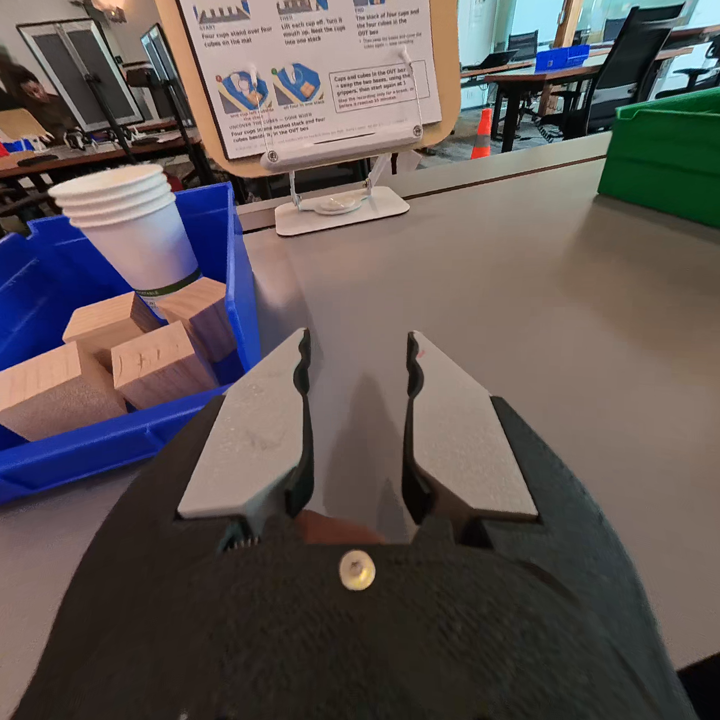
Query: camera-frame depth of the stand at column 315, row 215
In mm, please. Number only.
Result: 531
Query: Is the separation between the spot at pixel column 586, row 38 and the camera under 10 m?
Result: yes
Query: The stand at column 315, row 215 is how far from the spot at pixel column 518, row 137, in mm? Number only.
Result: 4957
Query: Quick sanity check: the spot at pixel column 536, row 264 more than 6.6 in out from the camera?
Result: yes
